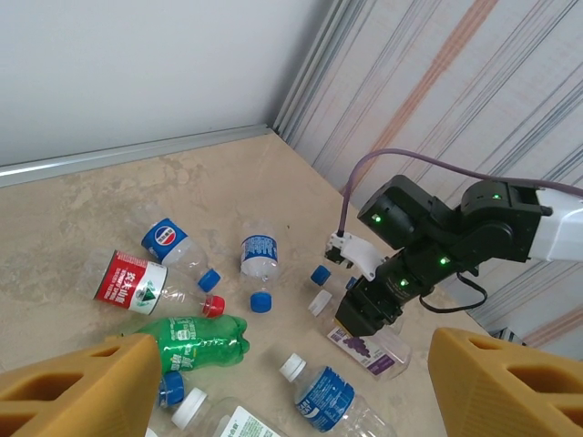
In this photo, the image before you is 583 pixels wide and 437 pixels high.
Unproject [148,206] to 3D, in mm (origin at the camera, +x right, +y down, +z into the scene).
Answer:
(-200, -14, 510)

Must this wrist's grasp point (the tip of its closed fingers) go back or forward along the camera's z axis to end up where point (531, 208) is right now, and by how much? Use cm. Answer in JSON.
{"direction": "forward", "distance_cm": 23.0}

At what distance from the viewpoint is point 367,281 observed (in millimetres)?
450

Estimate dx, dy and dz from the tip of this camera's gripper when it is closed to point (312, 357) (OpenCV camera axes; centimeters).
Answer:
(3.6, 17.1, 42.2)

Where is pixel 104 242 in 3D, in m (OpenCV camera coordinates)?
(-0.258, 0.037, 0.497)

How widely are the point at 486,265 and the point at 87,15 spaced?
2.817ft

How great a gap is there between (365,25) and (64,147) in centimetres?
65.7

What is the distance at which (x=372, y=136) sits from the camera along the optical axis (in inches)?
32.94

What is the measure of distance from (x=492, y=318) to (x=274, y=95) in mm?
766

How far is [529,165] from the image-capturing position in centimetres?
66.4

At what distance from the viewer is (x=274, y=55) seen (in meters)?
0.848

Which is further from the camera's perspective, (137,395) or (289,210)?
(289,210)

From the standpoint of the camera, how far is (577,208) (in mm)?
325

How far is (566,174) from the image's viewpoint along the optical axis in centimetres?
63.4

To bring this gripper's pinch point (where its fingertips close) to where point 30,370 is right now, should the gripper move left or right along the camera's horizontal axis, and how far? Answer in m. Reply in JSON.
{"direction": "left", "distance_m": 0.053}

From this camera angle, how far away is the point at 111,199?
0.553m

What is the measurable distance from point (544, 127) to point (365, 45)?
39.3cm

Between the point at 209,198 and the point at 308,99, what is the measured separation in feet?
1.381

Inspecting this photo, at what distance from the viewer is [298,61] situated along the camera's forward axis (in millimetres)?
927

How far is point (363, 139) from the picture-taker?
2.798 feet

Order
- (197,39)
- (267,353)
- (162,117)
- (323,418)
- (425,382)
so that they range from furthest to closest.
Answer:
(162,117)
(197,39)
(425,382)
(267,353)
(323,418)

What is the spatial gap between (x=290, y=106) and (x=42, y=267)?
688mm

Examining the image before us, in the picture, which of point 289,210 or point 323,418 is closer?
point 323,418

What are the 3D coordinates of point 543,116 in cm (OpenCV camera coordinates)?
(45.8, -18.0, 63.0)

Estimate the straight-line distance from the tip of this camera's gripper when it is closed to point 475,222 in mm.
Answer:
316

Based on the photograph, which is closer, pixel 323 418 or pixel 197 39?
pixel 323 418

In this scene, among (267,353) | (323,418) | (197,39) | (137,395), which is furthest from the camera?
(197,39)
